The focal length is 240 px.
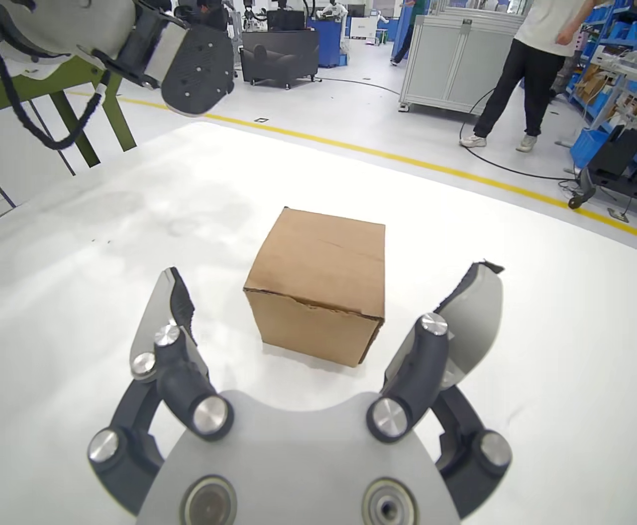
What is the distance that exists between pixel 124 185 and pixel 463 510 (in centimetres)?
49.6

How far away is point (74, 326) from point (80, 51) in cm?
22.5

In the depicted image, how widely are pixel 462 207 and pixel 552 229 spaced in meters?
0.120

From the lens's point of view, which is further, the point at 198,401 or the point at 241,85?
the point at 241,85

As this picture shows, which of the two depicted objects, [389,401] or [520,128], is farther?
[520,128]

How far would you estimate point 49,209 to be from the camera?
13.42 inches

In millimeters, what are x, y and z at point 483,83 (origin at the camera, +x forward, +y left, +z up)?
(2195, -1742, 1717)

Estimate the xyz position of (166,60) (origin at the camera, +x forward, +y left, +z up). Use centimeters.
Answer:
(15.0, 9.2, 12.9)

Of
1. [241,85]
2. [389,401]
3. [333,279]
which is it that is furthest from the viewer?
[241,85]

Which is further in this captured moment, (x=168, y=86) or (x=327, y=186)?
(x=327, y=186)

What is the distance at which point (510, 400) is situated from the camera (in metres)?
0.176

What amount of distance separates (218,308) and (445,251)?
259 millimetres

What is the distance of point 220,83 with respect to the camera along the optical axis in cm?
16.2

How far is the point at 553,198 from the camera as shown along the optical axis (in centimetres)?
151.4

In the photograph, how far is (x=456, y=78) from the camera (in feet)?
7.480

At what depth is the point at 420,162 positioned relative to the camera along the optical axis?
6.131ft

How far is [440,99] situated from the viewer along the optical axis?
2469mm

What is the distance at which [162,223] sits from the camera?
316 millimetres

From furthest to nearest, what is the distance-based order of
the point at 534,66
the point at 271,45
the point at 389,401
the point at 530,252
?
the point at 271,45, the point at 534,66, the point at 530,252, the point at 389,401

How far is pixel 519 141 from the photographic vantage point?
219.6cm

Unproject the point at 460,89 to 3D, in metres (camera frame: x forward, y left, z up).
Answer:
(2.320, -1.576, 1.730)

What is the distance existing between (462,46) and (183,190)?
10.063 ft

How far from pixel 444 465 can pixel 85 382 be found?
0.832 feet
